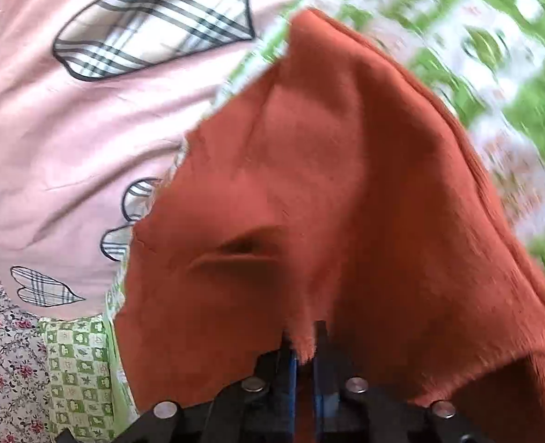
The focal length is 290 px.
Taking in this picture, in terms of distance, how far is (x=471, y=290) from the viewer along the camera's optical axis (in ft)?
0.299

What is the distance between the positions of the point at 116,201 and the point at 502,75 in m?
0.469

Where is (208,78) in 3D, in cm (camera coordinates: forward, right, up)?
(33.5, -8.7, 18.9)

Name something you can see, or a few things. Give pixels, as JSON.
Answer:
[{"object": "floral-print cloth", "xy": [8, 394]}]

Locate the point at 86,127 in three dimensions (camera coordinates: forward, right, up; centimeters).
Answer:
(31.0, -25.2, 13.4)

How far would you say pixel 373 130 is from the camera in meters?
0.151

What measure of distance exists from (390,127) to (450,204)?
58mm

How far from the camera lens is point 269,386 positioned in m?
0.077

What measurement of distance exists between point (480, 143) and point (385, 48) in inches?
3.98

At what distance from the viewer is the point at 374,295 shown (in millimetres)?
130

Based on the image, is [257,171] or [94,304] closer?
[257,171]

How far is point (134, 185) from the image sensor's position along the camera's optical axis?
0.391 metres

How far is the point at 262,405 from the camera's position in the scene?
0.072 m

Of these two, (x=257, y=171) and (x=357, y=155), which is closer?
(x=357, y=155)

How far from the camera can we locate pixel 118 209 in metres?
0.404

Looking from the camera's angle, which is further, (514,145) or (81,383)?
(81,383)

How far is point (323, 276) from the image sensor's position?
0.152 metres

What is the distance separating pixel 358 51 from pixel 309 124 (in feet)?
0.206
